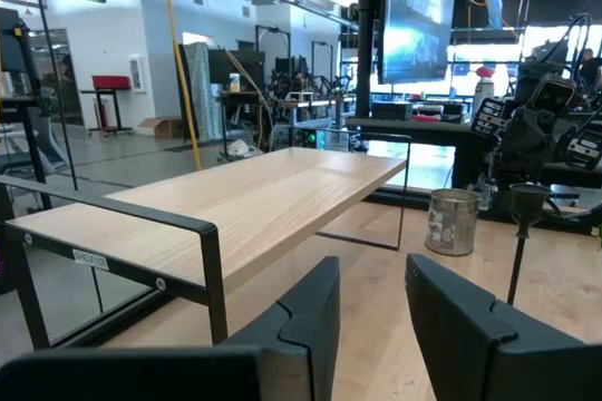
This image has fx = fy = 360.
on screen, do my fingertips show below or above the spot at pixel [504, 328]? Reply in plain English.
In the photo, the fingertips are above the spot at pixel [504, 328].
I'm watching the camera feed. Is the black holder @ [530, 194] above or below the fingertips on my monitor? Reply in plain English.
The black holder @ [530, 194] appears above the fingertips in the picture.
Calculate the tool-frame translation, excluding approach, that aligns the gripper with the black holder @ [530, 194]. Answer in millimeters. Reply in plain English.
Move 151mm to the right and 39mm down.
